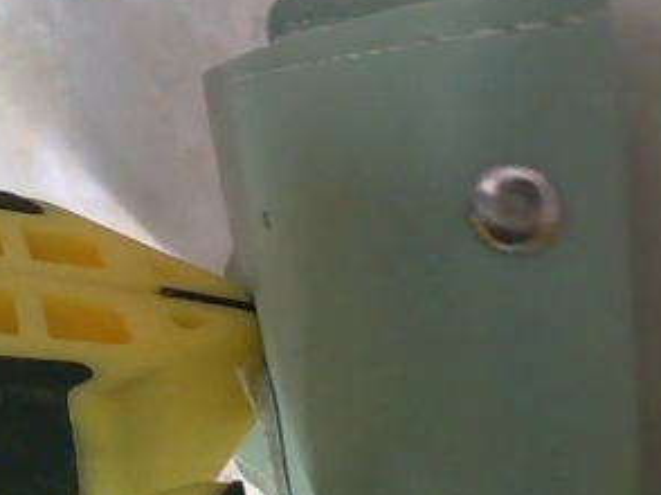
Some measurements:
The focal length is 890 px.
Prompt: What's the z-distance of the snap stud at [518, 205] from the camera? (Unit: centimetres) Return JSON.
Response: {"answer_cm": 7.1}

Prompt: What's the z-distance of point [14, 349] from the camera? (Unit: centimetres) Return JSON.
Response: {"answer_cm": 10.2}

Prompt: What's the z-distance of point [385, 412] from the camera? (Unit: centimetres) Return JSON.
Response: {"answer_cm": 8.9}

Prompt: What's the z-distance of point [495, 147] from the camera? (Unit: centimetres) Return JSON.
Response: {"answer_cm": 7.0}

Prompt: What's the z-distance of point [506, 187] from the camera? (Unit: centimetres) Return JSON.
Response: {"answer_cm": 7.1}

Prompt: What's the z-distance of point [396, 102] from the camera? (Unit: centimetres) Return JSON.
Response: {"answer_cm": 7.6}

